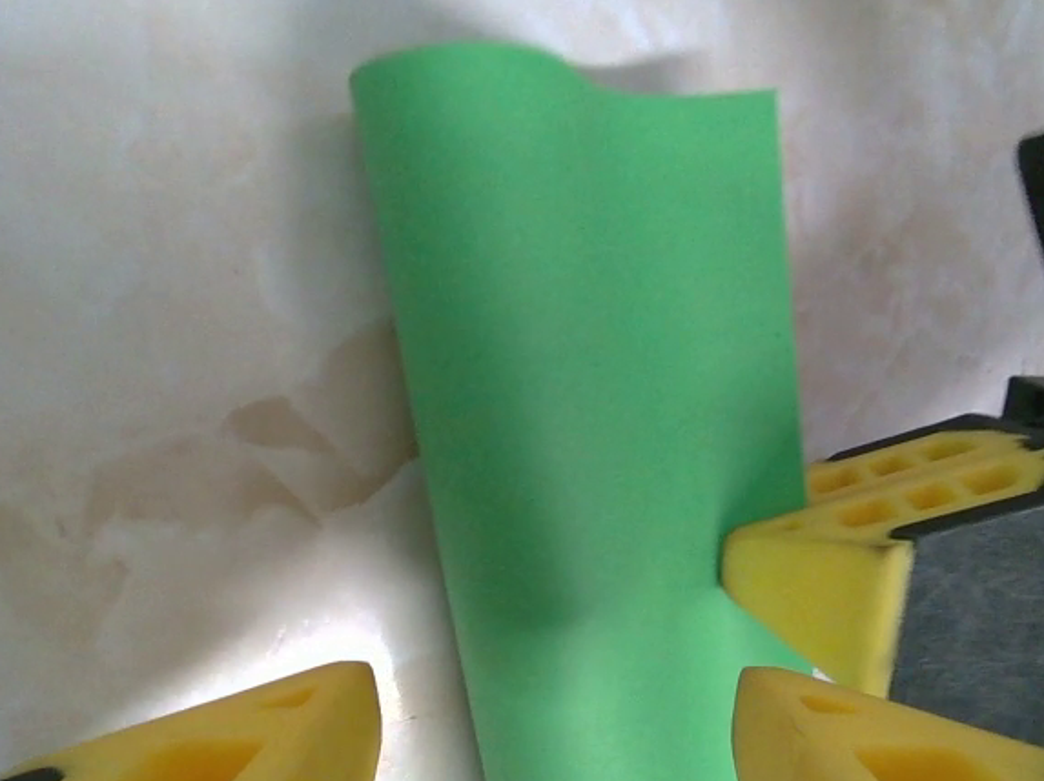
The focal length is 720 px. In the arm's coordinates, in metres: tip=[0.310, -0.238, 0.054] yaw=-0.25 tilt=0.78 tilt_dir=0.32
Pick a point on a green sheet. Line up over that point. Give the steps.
Green sheet: pixel (585, 237)
Spot straight below the gripper: (412, 626)
Offset right in the picture ≈ 0.021 m
Offset up in the picture ≈ 0.066 m
Picture right, in the arm's axes = (cos(yaw), sin(yaw)) = (cos(-0.25), sin(-0.25)) = (0.969, -0.247)
Picture up, in the arm's axes = (-sin(yaw), cos(yaw)) = (0.247, 0.969)
Move = offset right · picture right + offset up · picture up = 0.021 · (0.969, -0.247) + 0.066 · (0.247, 0.969) = (0.037, 0.059) m
Goal = tip + move = (0.310, -0.238) + (0.037, 0.059) = (0.347, -0.179) m
Length of the move = √(0.037² + 0.059²) = 0.070 m
Lined up already (within 0.02 m)? 0.070 ≥ 0.02, so no
